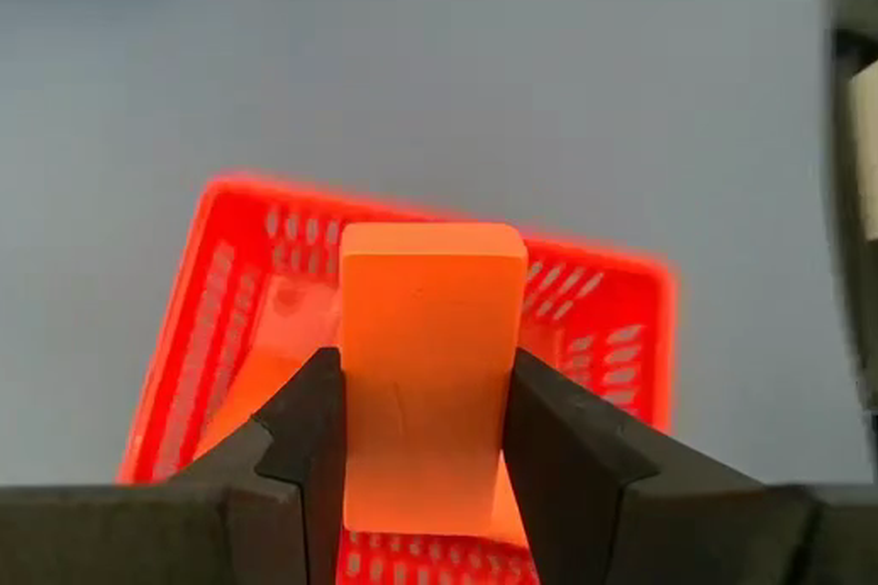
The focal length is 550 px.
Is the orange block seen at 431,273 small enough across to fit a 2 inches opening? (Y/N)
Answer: Y
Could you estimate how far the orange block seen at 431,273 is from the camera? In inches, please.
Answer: around 3.4 inches
